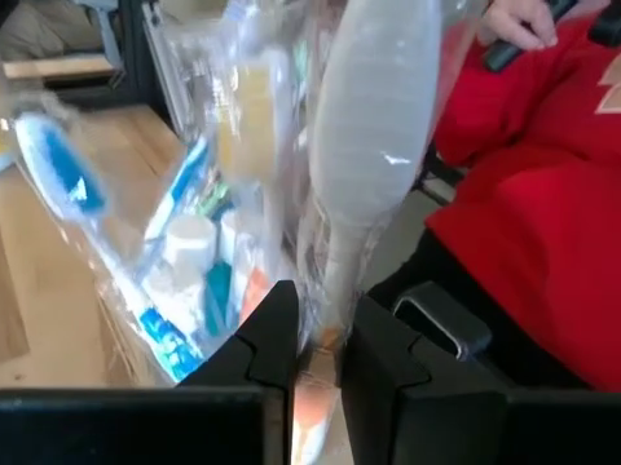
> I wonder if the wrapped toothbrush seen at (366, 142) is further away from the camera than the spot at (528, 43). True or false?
false
